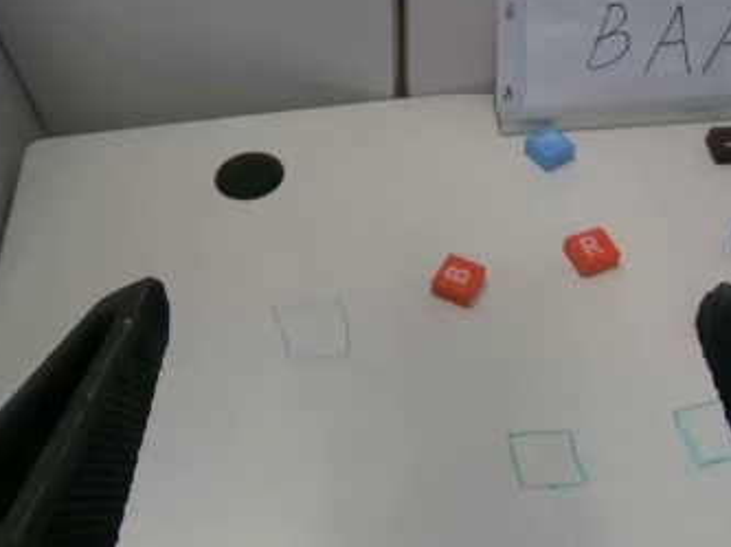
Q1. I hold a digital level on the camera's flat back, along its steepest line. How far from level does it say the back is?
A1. 40 deg

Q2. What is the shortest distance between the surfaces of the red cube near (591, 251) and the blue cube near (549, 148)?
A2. 8.4 cm

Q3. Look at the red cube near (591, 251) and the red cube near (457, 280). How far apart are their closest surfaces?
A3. 6.6 cm

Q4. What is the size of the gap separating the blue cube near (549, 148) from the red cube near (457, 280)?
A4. 13.0 cm

